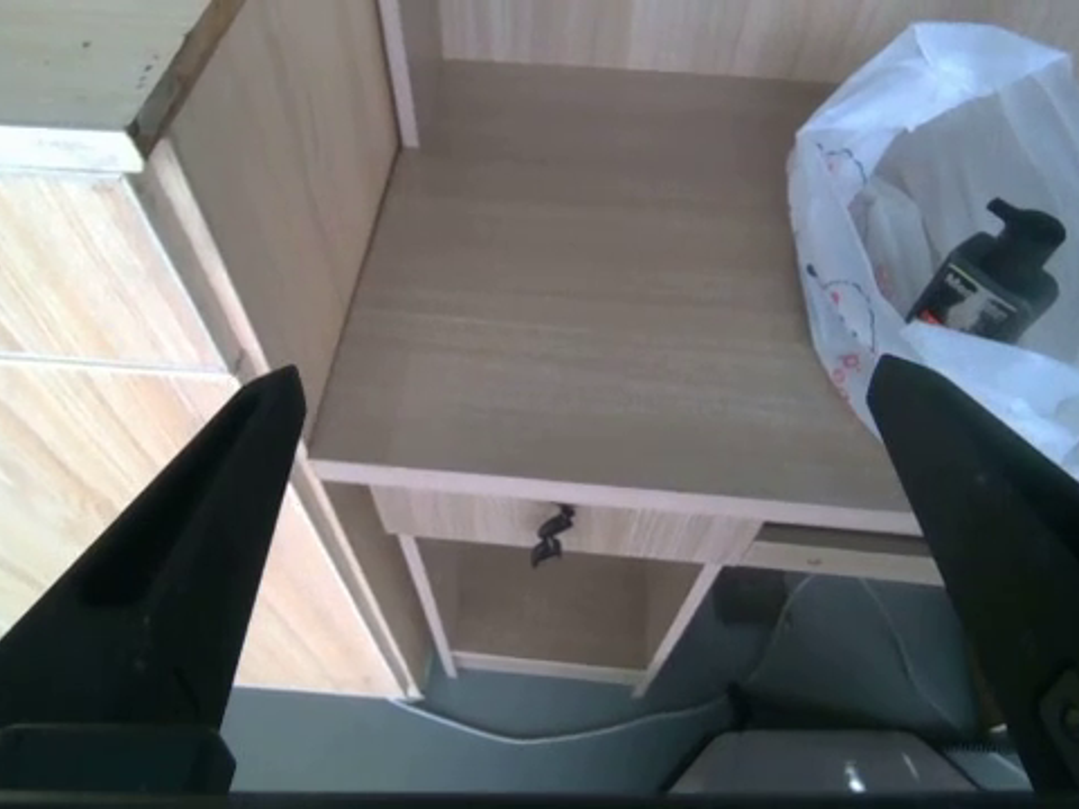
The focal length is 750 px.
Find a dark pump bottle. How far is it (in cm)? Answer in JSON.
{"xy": [992, 291], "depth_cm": 46.3}
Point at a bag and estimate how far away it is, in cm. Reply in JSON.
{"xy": [956, 126], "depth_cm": 60.2}
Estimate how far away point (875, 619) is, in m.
1.171
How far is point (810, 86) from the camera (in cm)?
74.4
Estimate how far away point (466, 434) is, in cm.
51.7
